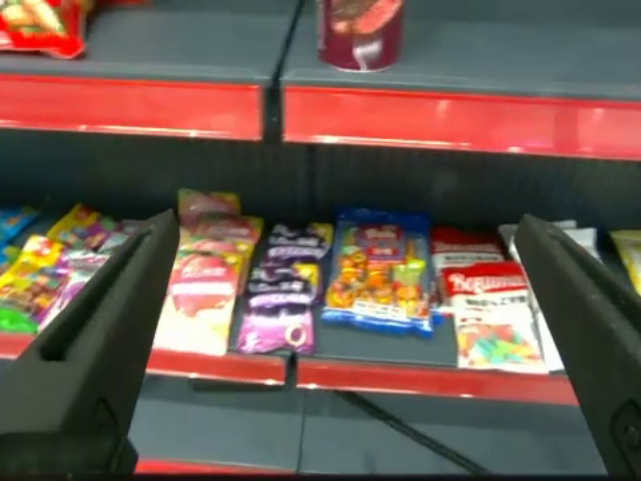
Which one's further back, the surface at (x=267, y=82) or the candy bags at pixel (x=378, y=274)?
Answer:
The candy bags at pixel (x=378, y=274).
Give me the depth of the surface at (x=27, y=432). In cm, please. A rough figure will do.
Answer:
Approximately 6 centimeters.
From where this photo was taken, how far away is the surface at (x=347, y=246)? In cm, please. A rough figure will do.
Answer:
Approximately 71 centimeters.
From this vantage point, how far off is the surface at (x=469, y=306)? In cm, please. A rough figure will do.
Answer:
Approximately 64 centimeters.
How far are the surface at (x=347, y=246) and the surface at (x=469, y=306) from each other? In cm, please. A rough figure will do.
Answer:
Approximately 21 centimeters.
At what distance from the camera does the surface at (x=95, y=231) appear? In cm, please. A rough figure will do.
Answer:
Approximately 77 centimeters.
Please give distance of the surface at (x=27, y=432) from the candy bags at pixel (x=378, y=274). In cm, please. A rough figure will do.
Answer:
Approximately 62 centimeters.
